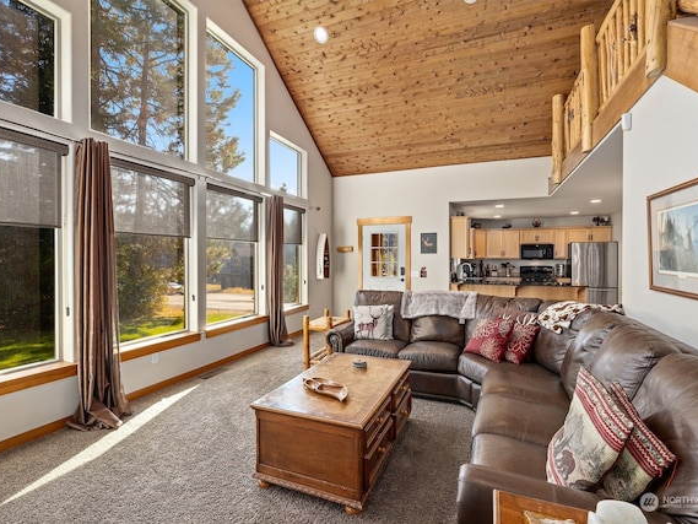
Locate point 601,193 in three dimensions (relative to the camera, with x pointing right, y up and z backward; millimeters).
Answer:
(3734, 1019, -5387)

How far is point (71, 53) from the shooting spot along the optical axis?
2906 millimetres

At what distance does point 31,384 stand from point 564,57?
22.0 feet

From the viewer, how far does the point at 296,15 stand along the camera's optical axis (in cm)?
495

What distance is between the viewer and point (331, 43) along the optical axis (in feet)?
16.9

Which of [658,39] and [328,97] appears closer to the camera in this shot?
[658,39]

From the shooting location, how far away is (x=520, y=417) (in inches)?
81.5

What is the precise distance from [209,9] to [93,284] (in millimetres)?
3661

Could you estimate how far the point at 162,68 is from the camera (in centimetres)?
393

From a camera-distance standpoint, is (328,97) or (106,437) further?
(328,97)

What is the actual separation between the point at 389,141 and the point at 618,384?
221 inches

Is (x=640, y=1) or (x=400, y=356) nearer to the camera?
(x=640, y=1)

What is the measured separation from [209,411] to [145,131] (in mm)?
2893

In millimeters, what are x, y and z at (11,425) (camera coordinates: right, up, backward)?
(-2460, -1188, -2518)

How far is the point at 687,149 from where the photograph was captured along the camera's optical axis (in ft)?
6.43

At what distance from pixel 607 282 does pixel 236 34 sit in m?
7.12

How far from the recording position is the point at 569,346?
2.75 m

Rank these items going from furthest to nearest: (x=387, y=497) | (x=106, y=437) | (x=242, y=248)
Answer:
(x=242, y=248) > (x=106, y=437) > (x=387, y=497)

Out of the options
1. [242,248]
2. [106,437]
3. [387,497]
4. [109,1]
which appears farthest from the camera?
[242,248]

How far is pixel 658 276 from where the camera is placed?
2.29 metres

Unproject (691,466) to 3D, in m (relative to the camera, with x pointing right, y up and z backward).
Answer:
(1.05, -0.63, -1.13)

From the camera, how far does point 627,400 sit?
4.64 feet

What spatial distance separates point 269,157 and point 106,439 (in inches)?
167
